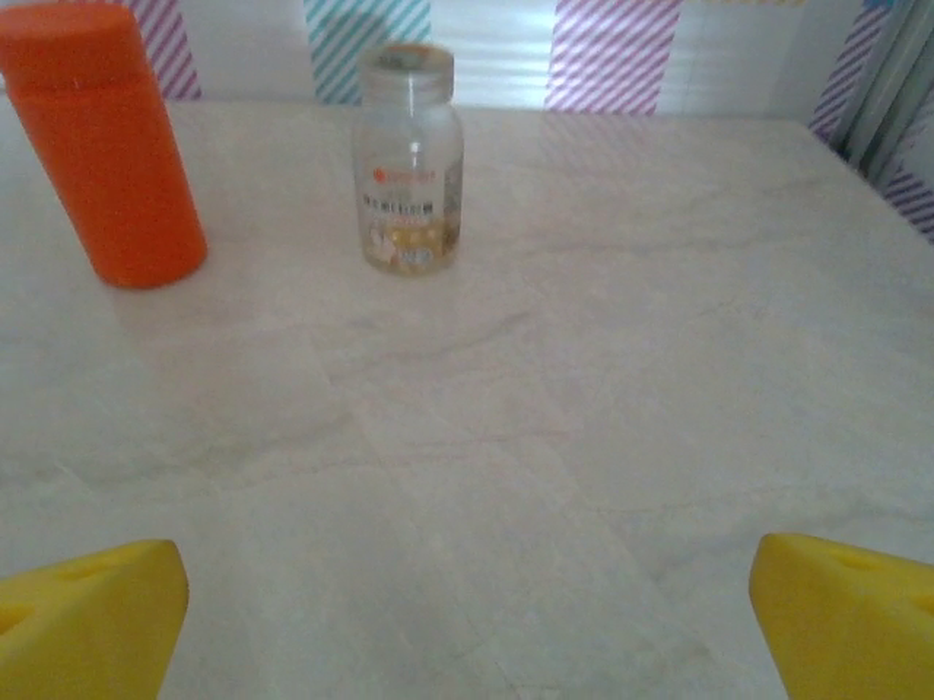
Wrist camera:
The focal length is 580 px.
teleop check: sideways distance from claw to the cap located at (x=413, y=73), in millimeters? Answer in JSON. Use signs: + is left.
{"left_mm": 21}
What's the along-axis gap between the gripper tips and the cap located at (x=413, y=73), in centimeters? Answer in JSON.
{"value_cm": 18.1}
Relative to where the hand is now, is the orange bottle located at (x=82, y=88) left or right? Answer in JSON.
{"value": "left"}
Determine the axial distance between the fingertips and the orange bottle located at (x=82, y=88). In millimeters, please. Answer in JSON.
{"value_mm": 160}
